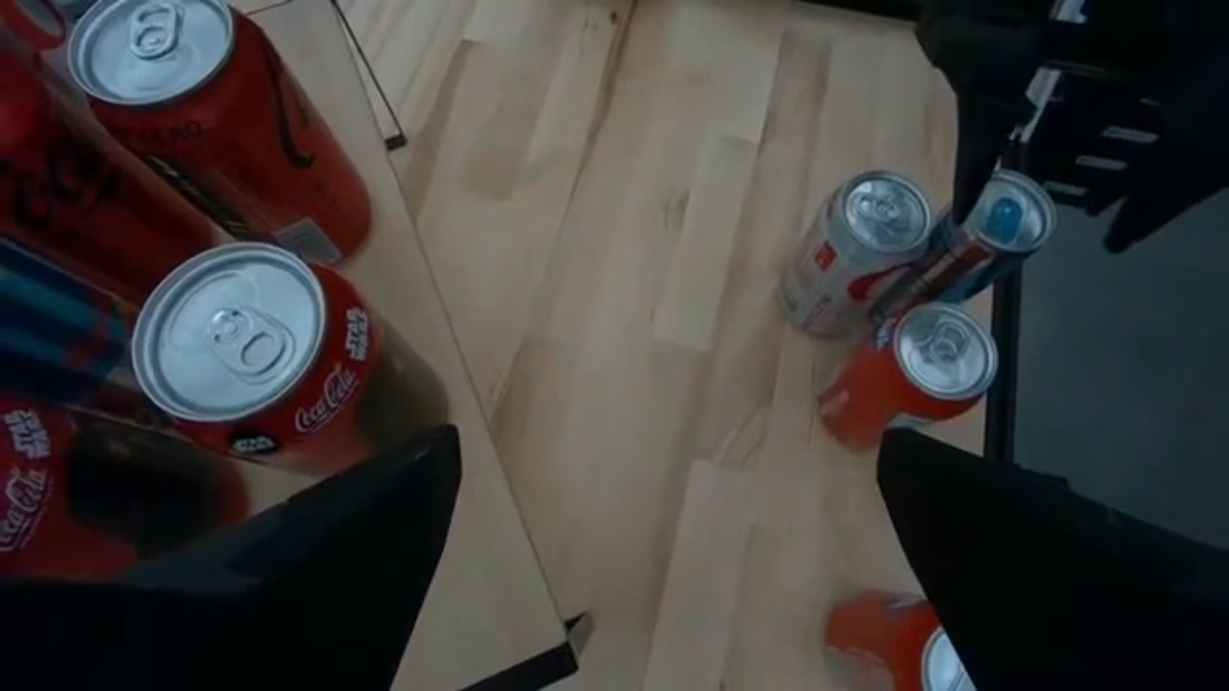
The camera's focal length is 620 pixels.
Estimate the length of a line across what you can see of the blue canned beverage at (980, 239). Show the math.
True size ≈ 12.3 cm
Edges: (883, 317), (1042, 190)
Size in the image = √((1042 - 883)² + (317 - 190)²) = 203 px
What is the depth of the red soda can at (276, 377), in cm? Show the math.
True size ≈ 5.9 cm
Edges: (206, 444), (362, 298)
Size in the image = √((362 - 206)² + (444 - 298)²) = 214 px
Depth = focal length · true size / size in the image = 620 · 5.9 / 214 = 17.1 cm
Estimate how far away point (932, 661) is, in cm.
28.0
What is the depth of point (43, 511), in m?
0.18
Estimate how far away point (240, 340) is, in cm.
17.2
